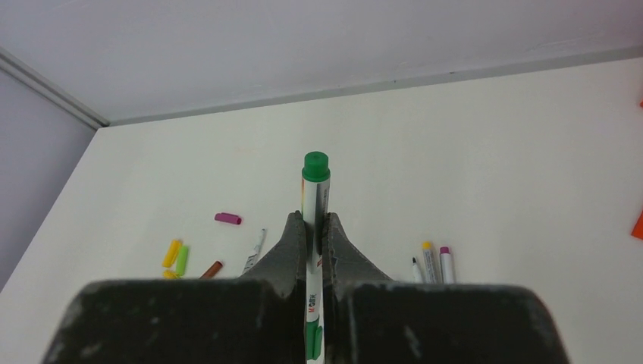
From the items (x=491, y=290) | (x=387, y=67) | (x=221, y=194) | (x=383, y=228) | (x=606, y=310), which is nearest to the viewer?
(x=491, y=290)

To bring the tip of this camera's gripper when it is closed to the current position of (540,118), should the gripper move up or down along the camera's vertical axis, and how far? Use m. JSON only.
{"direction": "up", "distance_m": 0.090}

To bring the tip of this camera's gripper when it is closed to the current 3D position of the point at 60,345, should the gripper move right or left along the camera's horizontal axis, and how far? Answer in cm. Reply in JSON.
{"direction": "left", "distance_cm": 2.3}

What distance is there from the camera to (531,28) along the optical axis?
38.2 cm

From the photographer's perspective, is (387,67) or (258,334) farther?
(387,67)

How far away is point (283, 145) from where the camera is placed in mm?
504

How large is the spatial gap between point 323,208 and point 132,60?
593 millimetres

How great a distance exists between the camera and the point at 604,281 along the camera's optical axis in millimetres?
280

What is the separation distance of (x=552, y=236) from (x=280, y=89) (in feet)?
1.42

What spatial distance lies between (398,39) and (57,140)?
0.75m

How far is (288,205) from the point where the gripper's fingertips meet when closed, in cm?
30.0

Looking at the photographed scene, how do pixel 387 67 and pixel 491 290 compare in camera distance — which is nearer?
pixel 491 290

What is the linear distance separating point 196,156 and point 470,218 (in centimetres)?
44.6

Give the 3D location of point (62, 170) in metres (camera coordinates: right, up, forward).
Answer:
(-0.580, 0.029, 0.733)

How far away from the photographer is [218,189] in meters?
0.51

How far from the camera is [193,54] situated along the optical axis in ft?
1.73

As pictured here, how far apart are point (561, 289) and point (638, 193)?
0.384 feet

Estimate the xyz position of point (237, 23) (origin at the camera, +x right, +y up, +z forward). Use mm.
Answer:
(-115, 224, 457)

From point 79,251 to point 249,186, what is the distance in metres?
0.35

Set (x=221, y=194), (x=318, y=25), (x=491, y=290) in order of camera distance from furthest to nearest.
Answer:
(x=221, y=194) > (x=318, y=25) > (x=491, y=290)

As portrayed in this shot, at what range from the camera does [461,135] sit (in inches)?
15.65

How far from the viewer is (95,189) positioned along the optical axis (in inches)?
25.39

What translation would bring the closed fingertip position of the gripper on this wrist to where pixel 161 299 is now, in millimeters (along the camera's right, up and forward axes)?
(-15, 5, -116)

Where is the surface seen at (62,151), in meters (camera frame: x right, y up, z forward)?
(-0.580, 0.072, 0.732)

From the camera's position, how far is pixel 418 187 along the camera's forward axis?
387mm

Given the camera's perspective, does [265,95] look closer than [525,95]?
No

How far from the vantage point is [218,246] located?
0.46m
